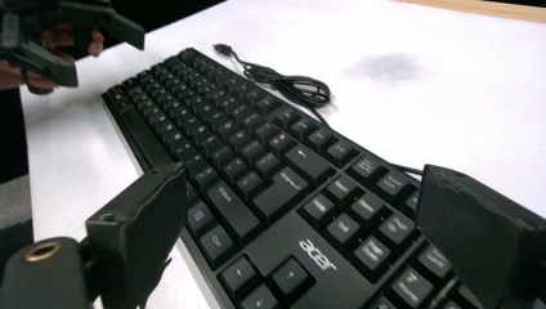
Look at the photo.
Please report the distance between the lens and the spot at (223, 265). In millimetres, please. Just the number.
153

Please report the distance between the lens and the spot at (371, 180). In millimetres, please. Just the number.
168

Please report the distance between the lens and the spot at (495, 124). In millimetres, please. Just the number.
204

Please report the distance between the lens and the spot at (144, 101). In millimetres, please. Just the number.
292

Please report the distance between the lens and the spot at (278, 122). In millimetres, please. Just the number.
224

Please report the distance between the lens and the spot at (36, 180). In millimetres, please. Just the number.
261

